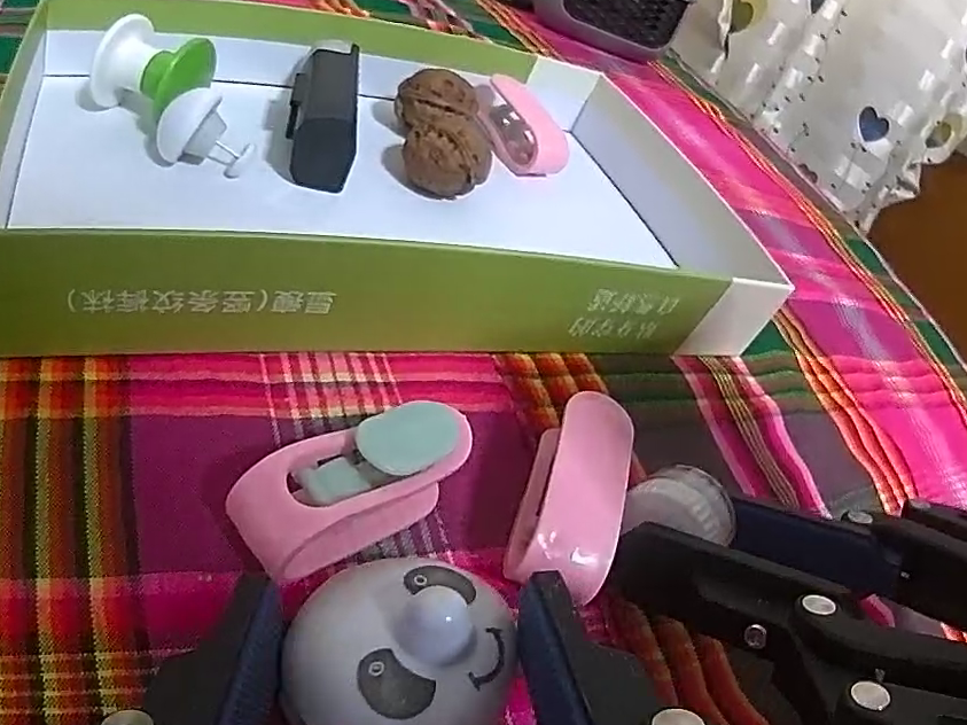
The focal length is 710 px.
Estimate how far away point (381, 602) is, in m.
0.113
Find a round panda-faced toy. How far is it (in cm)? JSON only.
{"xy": [402, 648], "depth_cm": 10.8}
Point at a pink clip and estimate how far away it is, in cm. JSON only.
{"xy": [568, 524], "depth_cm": 13.6}
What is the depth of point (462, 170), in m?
0.220
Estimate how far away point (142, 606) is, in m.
0.119
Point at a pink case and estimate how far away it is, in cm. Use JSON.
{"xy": [529, 141], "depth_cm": 25.4}
